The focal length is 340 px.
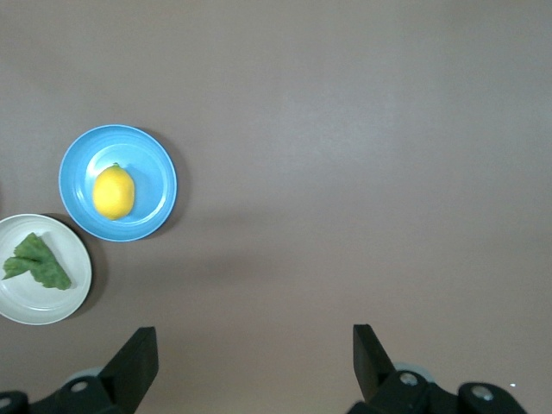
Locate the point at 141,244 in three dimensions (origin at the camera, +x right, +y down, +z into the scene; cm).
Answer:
(-24.7, 6.5, 60.0)

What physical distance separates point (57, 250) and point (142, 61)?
1.199 feet

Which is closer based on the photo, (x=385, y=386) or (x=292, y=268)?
(x=385, y=386)

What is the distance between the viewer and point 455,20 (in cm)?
56.1

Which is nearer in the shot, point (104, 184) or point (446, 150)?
point (104, 184)

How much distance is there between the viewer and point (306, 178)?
0.589 meters

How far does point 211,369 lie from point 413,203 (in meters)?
0.485

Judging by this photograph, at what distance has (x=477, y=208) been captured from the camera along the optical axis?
59.9 centimetres

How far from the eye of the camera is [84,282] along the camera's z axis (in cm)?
59.3

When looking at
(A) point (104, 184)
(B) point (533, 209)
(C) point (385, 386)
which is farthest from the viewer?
(B) point (533, 209)

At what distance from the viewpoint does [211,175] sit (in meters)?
0.587

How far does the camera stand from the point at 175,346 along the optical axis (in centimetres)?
62.3

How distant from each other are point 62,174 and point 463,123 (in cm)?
69.5

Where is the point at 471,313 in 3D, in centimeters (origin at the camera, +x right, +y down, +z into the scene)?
(36.4, 19.8, 62.3)

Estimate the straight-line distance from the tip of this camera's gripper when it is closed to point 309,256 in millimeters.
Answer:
448

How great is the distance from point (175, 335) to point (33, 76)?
1.698 feet

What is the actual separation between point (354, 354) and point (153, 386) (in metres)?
0.624

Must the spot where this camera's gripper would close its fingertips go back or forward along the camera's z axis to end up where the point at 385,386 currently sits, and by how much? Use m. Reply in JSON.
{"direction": "back", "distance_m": 0.060}

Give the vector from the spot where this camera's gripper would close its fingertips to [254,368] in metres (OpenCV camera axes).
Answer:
(-0.035, 0.245, 0.467)

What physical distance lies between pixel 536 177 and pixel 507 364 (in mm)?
360

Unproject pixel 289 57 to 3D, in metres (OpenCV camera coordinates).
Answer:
(0.019, -0.257, 0.565)

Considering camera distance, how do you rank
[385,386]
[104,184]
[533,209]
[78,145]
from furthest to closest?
1. [533,209]
2. [78,145]
3. [104,184]
4. [385,386]

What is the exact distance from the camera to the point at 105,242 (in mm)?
599

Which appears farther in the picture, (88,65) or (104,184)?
(88,65)

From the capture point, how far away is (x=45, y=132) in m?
0.575

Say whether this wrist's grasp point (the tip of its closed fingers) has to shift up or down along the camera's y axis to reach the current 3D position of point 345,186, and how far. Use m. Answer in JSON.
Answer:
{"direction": "up", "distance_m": 0.098}

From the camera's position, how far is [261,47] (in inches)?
22.15
